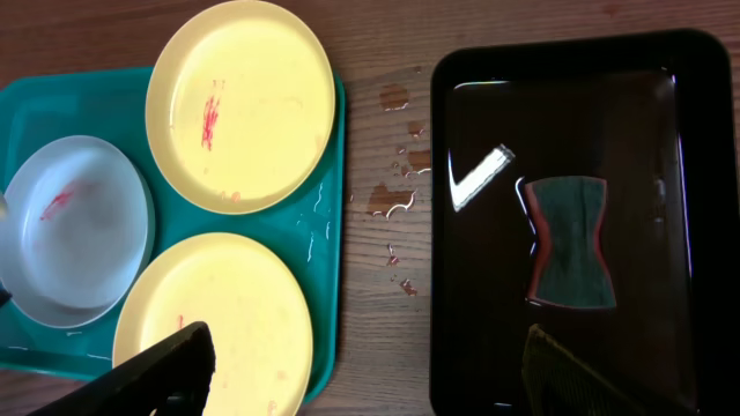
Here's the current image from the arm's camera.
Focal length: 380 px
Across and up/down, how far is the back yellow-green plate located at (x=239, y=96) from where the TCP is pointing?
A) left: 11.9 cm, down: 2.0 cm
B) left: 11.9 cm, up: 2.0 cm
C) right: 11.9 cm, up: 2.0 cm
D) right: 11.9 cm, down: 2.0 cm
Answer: B)
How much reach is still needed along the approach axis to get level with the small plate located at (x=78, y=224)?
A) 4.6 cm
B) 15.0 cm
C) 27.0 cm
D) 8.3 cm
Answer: C)
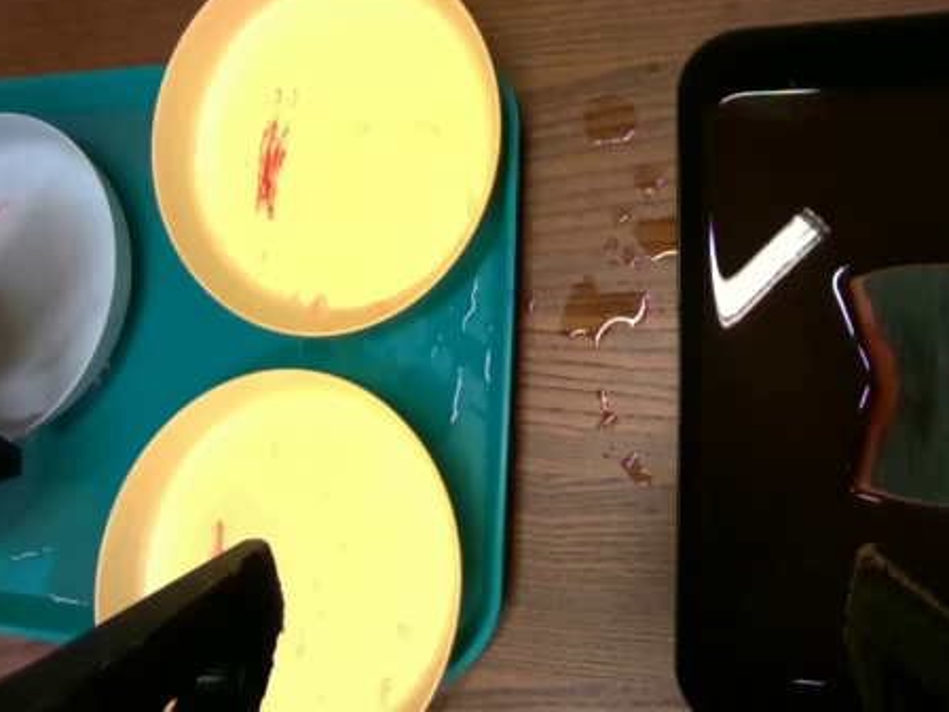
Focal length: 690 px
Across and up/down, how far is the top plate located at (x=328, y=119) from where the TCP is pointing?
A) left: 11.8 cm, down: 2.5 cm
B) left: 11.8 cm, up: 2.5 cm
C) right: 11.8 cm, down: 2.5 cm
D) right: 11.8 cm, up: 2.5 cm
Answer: B)
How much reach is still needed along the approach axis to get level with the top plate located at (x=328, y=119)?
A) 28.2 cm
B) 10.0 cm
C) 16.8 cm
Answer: A)
